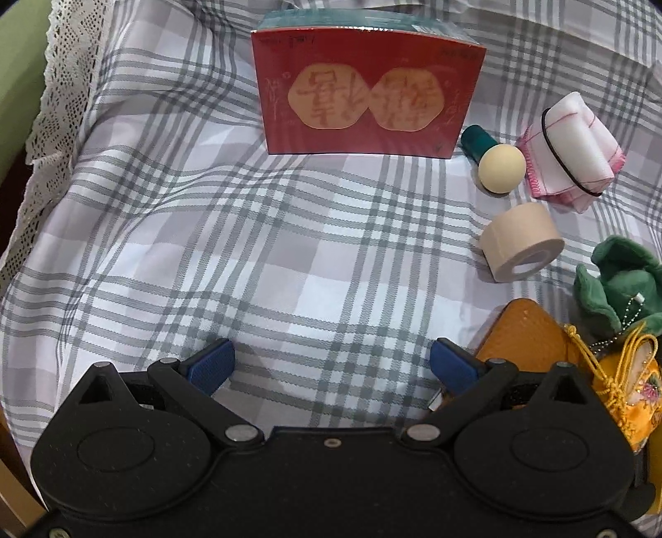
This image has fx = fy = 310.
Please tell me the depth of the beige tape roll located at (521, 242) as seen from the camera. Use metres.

About 0.136 metres.

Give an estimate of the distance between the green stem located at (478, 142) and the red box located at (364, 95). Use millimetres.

About 92 millimetres.

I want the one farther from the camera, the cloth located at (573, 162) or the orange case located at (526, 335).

The cloth.

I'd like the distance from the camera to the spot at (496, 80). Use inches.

About 7.5 inches.

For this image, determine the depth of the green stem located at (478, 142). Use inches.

About 7.7 inches.

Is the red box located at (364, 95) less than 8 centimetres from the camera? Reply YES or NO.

NO.

